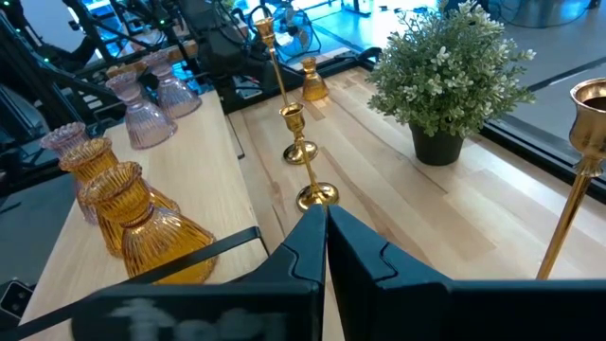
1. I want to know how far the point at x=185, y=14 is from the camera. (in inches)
25.1 inches
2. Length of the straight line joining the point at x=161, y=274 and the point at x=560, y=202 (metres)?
0.447 metres
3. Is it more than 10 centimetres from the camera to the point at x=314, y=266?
no
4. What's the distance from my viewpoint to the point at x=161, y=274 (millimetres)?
210 millimetres
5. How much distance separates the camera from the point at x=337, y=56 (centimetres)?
89.4 centimetres
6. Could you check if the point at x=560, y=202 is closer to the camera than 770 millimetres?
yes
